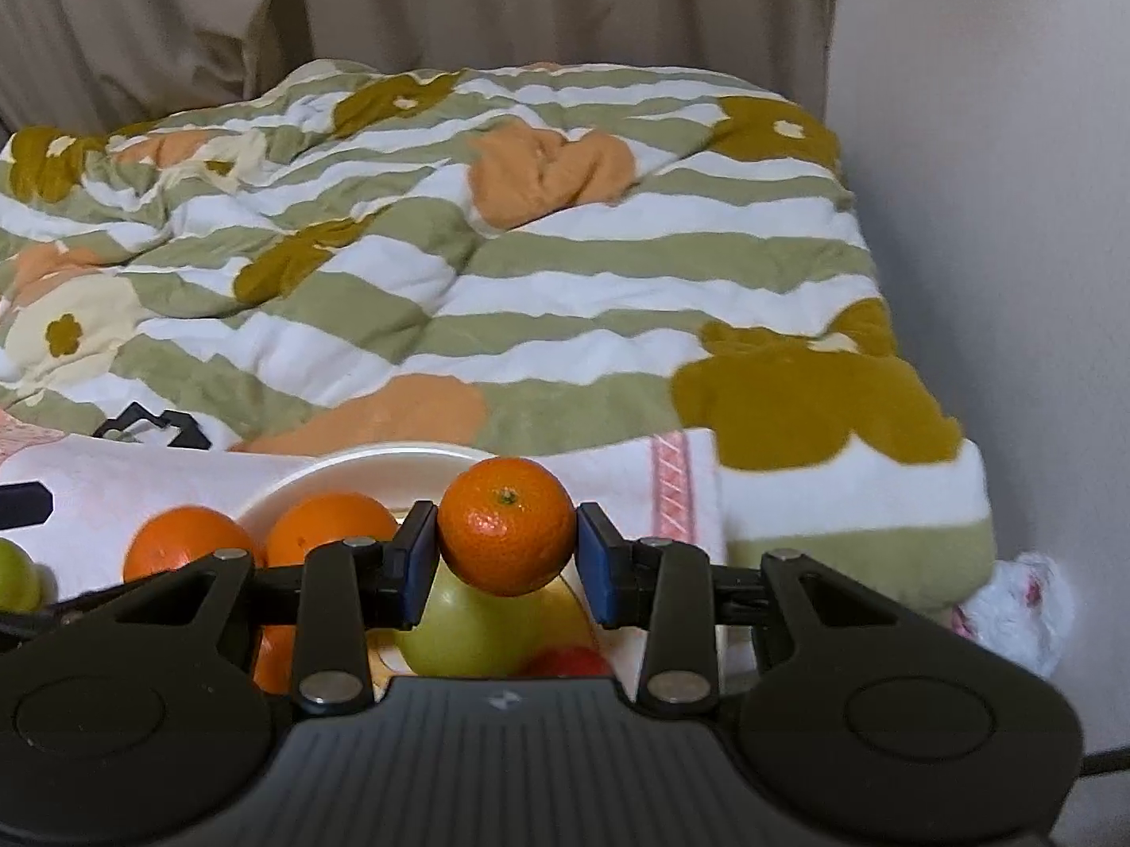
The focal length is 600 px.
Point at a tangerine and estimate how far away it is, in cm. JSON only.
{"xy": [507, 526], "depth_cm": 12.8}
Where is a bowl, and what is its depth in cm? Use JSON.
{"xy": [352, 462], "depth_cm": 25.3}
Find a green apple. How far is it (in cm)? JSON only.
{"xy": [485, 629], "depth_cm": 18.7}
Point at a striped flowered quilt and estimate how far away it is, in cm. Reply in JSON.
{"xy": [455, 268], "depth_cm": 67.6}
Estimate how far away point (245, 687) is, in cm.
5.5
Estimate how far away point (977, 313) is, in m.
0.555
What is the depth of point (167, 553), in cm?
19.0
